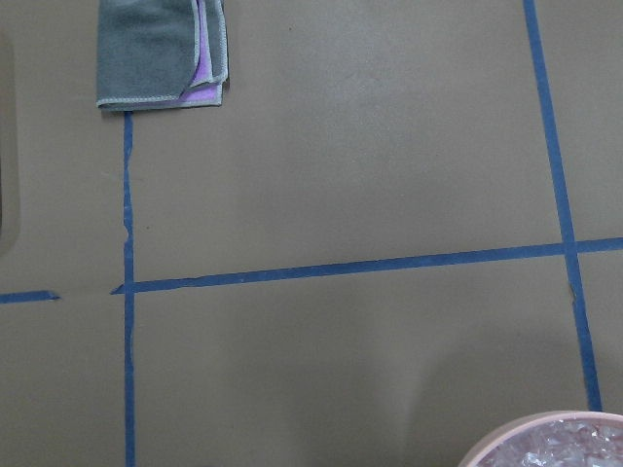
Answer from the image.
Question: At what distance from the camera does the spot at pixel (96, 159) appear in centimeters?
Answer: Its depth is about 46.3cm.

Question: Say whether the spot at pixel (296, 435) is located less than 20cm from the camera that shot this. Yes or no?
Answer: No.

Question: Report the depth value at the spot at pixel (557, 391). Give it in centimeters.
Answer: 37.2cm.

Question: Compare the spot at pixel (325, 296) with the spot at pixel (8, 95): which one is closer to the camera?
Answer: The spot at pixel (325, 296) is nearer the lens.

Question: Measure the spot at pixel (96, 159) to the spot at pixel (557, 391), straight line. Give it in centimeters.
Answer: About 48.3cm, straight-line.

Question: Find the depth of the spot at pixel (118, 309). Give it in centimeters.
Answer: About 43.7cm from the camera.

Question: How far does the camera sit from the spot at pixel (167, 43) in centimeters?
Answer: Its depth is about 45.7cm.

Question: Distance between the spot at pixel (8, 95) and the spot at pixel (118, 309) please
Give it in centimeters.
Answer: roughly 27.3cm

